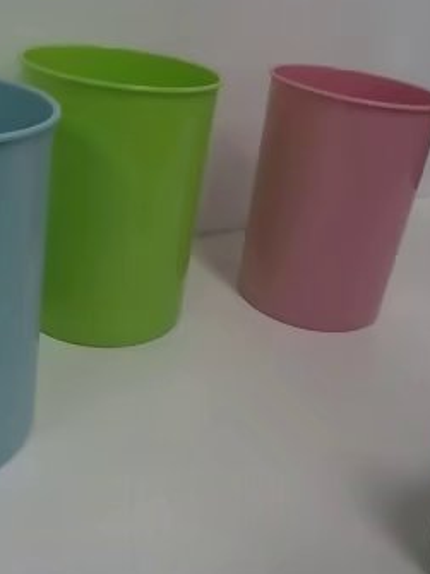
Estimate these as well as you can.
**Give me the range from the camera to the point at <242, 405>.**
I'd say 19.4 in.

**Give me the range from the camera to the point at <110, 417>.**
I'd say 18.1 in.

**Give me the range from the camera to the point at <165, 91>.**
I'd say 17.0 in.

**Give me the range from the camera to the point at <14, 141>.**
I'd say 12.4 in.

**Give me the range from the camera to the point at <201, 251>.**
I'd say 28.4 in.

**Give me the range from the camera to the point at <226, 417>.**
I'd say 18.8 in.

